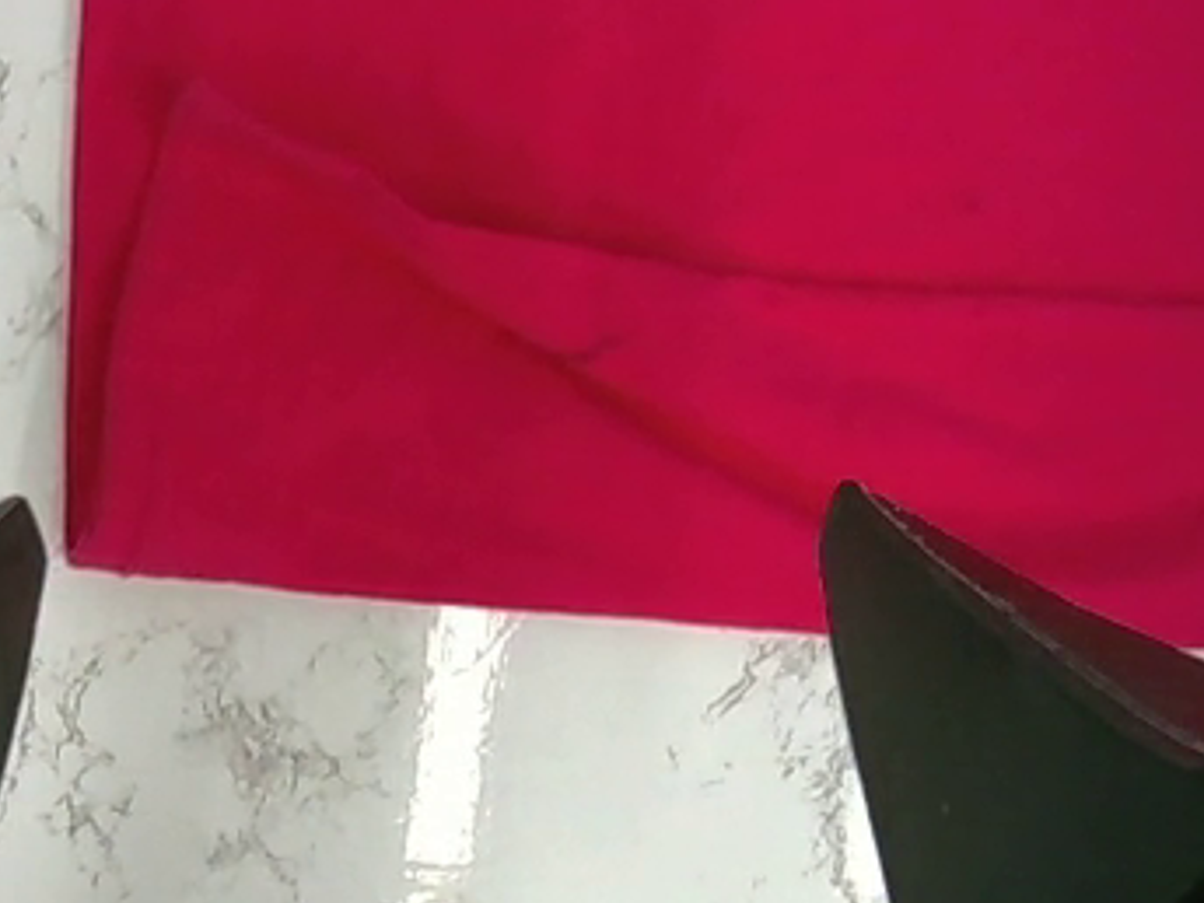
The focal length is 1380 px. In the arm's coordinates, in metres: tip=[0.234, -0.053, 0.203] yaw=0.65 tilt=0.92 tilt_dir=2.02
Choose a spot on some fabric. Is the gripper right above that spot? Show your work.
Fabric: pixel (750, 12)
Going straight down, the gripper lands at: (233, 451)
Error right in the picture ≈ 0.138 m
Error up in the picture ≈ 0.115 m
Picture right, in the arm's axes = (cos(yaw), sin(yaw)) = (cos(0.65), sin(0.65)) = (0.796, 0.605)
Picture up, in the arm's axes = (-sin(yaw), cos(yaw)) = (-0.605, 0.796)
Move = error right × picture right + error up × picture up = 0.138 × (0.796, 0.605) + 0.115 × (-0.605, 0.796) = (0.040, 0.175) m
Goal = tip + move = (0.234, -0.053) + (0.040, 0.175) = (0.274, 0.122) m
Length of the move = √(0.040² + 0.175²) = 0.180 m
Lined up (within 0.02 m)? 0.180 ≥ 0.02, so no
